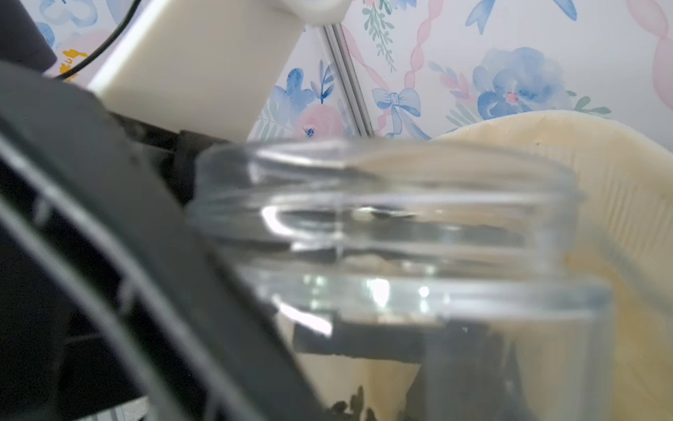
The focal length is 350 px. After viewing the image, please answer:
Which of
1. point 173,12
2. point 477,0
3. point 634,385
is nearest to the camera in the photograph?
point 173,12

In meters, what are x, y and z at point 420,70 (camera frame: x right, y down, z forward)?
(0.163, -0.250, 0.677)

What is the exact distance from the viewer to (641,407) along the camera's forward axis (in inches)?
9.95

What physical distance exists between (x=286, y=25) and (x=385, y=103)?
73.9 cm

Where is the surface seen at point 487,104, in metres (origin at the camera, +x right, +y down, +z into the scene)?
(0.264, -0.172, 0.605)

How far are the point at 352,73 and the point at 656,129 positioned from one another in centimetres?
58.1

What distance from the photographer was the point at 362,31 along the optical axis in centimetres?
73.7

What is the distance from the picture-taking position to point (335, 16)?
11.4 centimetres

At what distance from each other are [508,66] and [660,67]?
188mm

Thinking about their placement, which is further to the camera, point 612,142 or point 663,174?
point 612,142

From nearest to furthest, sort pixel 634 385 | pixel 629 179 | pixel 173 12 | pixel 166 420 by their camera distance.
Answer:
1. pixel 166 420
2. pixel 173 12
3. pixel 629 179
4. pixel 634 385

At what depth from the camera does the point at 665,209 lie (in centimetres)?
19.6

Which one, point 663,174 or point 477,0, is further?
point 477,0

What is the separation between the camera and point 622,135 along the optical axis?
21.2 centimetres

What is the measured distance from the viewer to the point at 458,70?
61.2cm

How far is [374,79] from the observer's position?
79.8cm

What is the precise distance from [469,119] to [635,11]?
0.947 feet

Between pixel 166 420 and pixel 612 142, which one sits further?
pixel 612 142

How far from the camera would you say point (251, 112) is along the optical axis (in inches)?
4.77

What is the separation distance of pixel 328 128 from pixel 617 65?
1.885 ft

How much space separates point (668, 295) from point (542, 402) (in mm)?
184

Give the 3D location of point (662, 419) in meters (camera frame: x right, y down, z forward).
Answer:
(0.230, 0.136, 0.232)

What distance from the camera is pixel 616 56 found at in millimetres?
422
